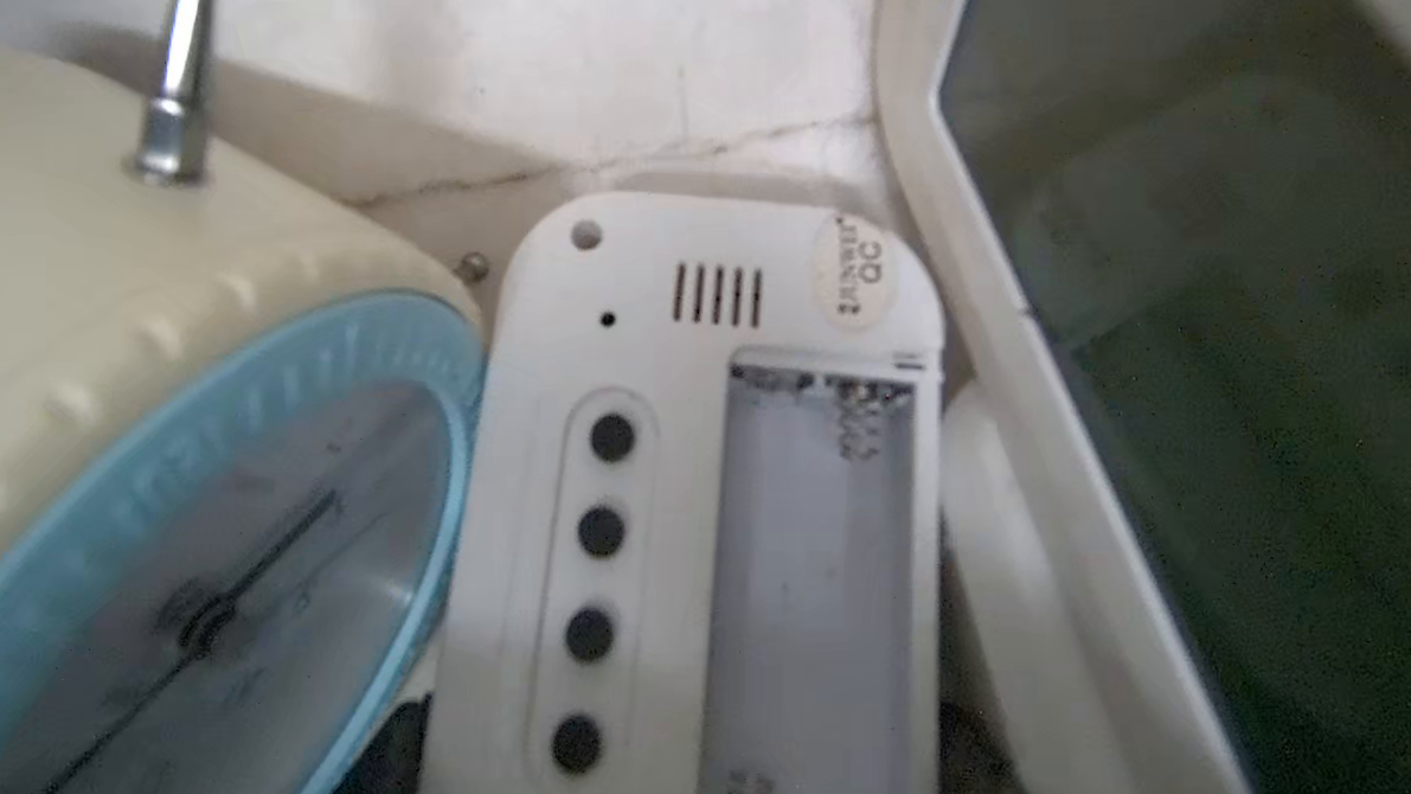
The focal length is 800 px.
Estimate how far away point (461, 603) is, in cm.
8.6
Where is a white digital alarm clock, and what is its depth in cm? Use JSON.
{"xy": [698, 550], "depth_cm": 8.8}
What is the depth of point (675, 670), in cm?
8.4
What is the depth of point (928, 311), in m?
0.094
